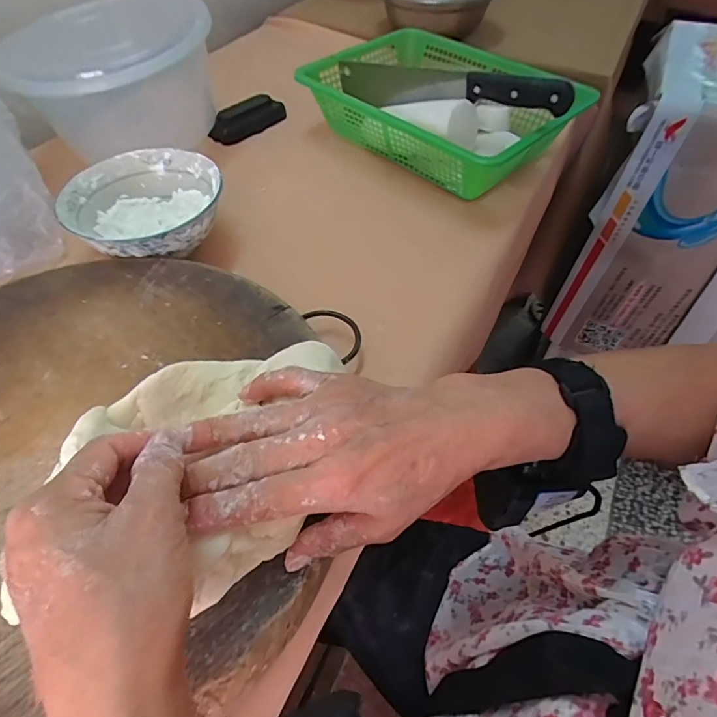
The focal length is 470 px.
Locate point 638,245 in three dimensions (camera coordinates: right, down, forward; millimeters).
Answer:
(420, -170, 706)

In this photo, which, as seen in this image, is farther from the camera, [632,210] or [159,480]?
[632,210]

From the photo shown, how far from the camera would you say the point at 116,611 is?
0.502ft

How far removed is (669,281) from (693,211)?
12.0 cm

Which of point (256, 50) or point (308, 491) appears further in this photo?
point (256, 50)

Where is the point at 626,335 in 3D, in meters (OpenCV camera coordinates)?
(0.477, -0.041, 0.839)

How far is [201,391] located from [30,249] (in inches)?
12.05

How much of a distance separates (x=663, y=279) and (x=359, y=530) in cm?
71.2

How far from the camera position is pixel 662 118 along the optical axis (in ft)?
1.919

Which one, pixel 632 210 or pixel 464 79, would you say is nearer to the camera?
pixel 464 79

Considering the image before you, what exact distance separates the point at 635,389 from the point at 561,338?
2.319 feet

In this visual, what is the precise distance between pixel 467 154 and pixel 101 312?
36.3 cm

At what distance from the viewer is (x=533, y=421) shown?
249mm

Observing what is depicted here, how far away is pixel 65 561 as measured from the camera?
6.19 inches

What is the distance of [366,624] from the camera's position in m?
0.461

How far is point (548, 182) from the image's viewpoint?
613 mm

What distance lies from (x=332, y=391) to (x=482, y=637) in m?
0.228

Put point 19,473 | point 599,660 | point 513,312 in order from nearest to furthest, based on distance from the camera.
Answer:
point 599,660, point 19,473, point 513,312

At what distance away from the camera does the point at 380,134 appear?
21.71 inches

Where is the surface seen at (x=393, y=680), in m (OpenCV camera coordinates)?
(0.033, 0.307, 0.448)

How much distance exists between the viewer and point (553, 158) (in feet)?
1.888

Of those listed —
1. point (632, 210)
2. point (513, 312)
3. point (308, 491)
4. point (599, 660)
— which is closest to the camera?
point (308, 491)

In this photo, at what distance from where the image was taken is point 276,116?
65.0 centimetres
